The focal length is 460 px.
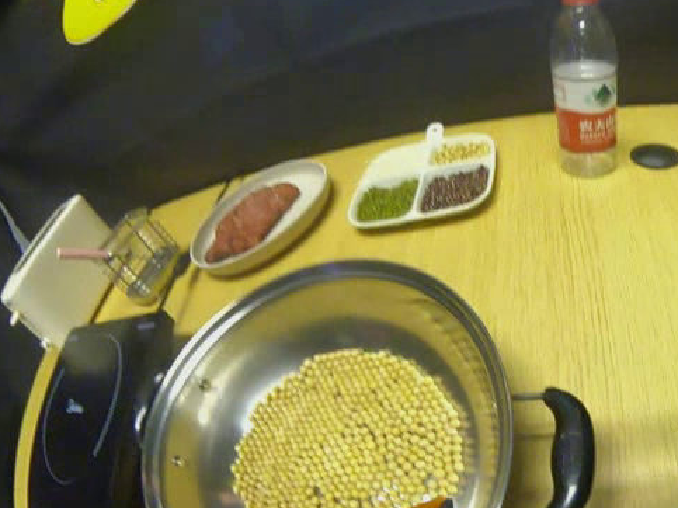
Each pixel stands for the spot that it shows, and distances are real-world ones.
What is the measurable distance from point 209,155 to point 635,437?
2.466 ft

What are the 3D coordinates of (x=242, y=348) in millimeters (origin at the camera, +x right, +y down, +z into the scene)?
(-84, 81, 363)

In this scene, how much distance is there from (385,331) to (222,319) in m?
0.136

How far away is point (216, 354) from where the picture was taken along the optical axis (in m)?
0.360

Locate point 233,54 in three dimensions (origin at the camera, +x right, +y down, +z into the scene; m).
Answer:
(-0.194, -0.324, 0.603)

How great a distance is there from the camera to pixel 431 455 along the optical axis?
0.254 meters

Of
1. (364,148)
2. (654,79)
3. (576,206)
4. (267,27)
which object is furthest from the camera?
(364,148)

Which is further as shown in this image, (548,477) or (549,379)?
(549,379)

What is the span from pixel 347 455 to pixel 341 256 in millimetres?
239

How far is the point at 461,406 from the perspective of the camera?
26.3cm

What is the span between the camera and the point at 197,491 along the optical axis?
0.970 feet

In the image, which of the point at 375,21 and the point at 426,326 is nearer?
the point at 426,326

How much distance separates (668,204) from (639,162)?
0.278 ft

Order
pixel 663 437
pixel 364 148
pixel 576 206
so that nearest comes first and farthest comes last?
pixel 663 437 → pixel 576 206 → pixel 364 148

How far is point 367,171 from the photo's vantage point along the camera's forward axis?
1.838ft

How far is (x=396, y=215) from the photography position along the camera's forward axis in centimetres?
45.9

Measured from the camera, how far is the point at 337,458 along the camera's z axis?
0.292m

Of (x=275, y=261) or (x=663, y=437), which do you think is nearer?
(x=663, y=437)

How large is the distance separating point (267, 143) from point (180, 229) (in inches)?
8.13

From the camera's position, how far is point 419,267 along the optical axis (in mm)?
401

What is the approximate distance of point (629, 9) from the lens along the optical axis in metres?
0.372

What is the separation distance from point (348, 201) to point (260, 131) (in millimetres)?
249

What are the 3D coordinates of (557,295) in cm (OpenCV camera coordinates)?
(15.9, 3.3, 30.0)
